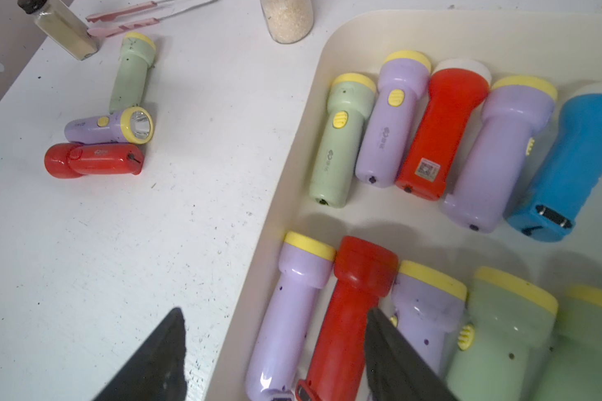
How far is the fingertip position from the blue flashlight at (584, 158) in inches? Return JSON.
Answer:
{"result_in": 9.8}
